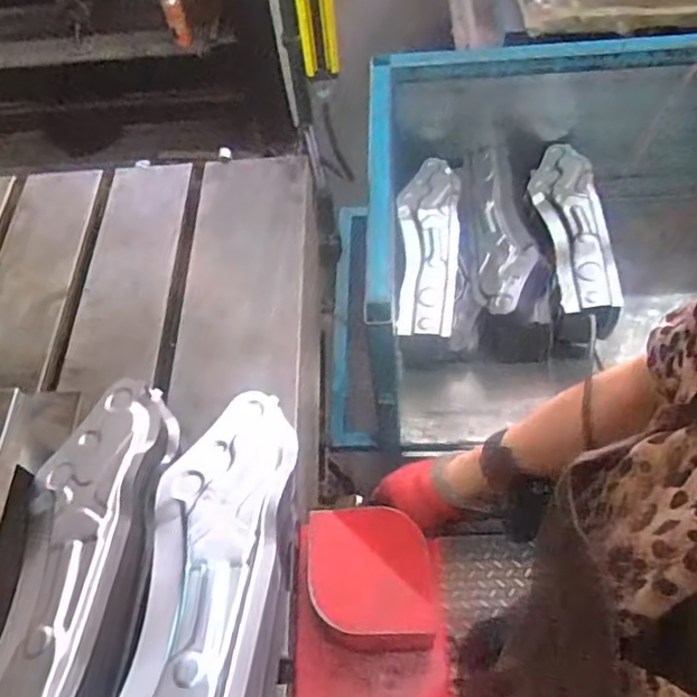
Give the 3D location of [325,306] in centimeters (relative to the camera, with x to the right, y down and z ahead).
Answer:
(-4.7, -8.5, 130.3)

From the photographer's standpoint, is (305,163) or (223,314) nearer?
(223,314)

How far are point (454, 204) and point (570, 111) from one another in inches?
11.80

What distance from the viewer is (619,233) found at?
59.43 inches

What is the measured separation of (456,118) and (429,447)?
67.4cm

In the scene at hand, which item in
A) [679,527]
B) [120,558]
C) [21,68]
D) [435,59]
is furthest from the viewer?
[21,68]

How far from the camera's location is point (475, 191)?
1.323 meters

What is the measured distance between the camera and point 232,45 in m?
2.320

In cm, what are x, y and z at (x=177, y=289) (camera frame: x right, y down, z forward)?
(-24.4, -8.4, 91.7)

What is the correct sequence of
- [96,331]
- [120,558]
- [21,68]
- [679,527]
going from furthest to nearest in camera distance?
[21,68], [96,331], [120,558], [679,527]

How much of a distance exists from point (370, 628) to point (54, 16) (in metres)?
2.491

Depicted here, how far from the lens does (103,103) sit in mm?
2494

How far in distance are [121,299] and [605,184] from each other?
3.565 feet

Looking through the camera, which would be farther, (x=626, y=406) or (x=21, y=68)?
(x=21, y=68)

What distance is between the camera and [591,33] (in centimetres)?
186.2

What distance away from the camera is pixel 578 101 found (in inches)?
50.12

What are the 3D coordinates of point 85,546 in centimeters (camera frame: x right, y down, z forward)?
(-23.5, 17.7, 57.5)

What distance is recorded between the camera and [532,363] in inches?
50.22

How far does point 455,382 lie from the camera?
1.277m

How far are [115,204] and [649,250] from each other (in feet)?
3.938

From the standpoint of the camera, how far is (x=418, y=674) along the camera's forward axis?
63.8 centimetres

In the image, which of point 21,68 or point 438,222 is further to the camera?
point 21,68

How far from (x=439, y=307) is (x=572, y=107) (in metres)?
0.501
